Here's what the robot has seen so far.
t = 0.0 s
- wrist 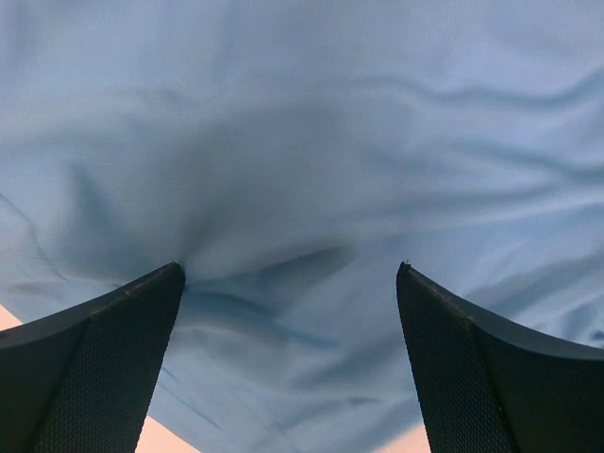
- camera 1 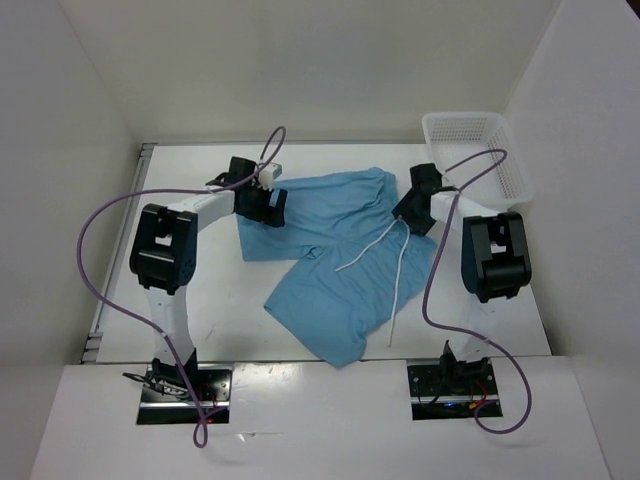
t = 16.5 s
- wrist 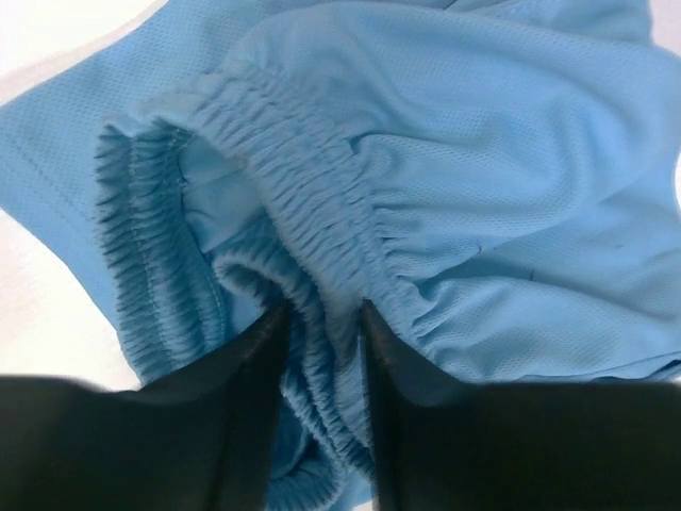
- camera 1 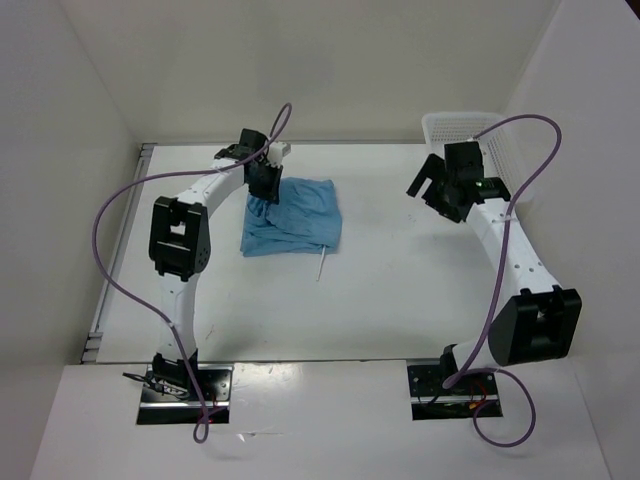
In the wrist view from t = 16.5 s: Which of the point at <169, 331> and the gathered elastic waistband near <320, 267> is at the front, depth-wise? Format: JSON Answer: {"value": "gathered elastic waistband near <320, 267>"}
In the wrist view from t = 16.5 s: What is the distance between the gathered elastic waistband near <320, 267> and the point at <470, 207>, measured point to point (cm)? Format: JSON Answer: {"value_cm": 6.9}
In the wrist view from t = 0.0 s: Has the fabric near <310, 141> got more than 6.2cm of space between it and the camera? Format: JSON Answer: {"value": true}
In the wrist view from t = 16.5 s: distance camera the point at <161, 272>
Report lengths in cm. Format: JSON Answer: {"value_cm": 15.9}
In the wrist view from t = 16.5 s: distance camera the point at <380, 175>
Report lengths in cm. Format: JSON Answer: {"value_cm": 15.8}
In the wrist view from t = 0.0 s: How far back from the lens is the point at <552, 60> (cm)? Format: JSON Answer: {"value_cm": 15.9}
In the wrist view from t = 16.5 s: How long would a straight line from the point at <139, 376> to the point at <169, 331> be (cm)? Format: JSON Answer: {"value_cm": 2.2}
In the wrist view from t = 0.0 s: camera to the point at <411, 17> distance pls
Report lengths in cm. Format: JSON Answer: {"value_cm": 14.4}
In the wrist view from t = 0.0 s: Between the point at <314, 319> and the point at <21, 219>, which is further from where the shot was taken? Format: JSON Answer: {"value": "point at <314, 319>"}
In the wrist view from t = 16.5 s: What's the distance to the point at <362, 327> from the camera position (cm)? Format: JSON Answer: {"value_cm": 12.6}
